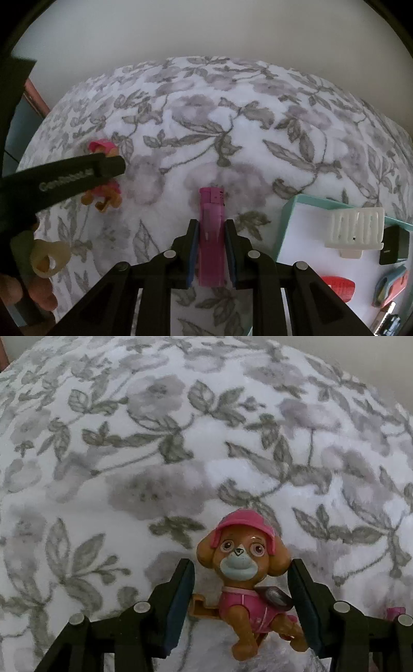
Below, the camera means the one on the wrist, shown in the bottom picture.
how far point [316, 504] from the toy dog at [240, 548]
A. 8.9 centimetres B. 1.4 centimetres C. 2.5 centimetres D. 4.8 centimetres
A
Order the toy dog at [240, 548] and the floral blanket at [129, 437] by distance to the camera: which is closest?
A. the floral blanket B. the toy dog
B
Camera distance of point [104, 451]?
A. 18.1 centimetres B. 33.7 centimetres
A
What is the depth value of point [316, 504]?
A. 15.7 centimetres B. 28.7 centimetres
A
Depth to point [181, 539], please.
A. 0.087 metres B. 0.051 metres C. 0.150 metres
C
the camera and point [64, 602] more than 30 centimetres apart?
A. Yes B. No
B
